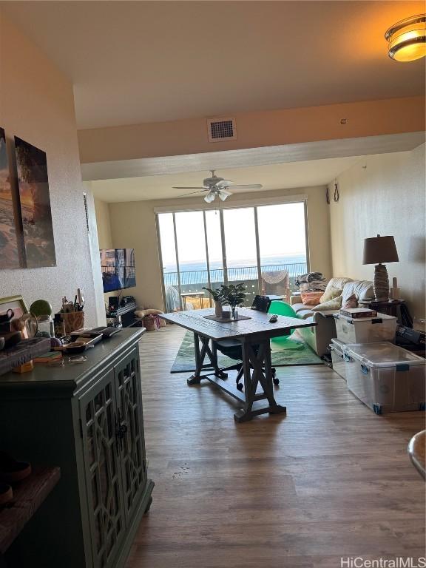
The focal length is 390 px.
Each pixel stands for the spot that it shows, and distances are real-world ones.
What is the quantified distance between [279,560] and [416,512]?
77 centimetres

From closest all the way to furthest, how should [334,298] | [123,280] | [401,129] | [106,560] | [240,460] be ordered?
1. [106,560]
2. [240,460]
3. [401,129]
4. [334,298]
5. [123,280]

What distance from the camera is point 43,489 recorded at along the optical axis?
1.13 metres

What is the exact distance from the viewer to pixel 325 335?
4.93 metres

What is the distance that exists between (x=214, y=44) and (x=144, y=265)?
6.67 metres

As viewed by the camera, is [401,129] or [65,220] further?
[401,129]

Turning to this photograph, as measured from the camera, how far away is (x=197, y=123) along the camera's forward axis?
3564 millimetres

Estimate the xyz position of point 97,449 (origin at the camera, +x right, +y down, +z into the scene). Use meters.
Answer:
(-0.43, 0.61, 1.43)

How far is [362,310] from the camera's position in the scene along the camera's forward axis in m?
3.90

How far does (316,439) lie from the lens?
9.24ft

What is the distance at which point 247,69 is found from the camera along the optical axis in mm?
2736

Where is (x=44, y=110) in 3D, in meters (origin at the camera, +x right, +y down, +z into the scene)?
(-0.97, -1.00, 2.23)

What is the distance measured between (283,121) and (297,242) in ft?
17.5

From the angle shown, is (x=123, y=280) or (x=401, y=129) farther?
(x=123, y=280)

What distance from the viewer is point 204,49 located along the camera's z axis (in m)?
2.43

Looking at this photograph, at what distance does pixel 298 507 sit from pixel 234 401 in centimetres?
170

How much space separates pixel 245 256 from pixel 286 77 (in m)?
5.95

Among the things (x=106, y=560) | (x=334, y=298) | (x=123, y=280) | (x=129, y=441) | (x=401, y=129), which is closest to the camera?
(x=106, y=560)

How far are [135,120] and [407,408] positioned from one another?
11.2ft

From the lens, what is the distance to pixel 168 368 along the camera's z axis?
501 cm

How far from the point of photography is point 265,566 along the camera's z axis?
170 centimetres

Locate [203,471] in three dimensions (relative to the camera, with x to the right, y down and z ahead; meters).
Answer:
(-0.06, 1.21, 2.49)

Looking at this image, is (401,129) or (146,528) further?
(401,129)
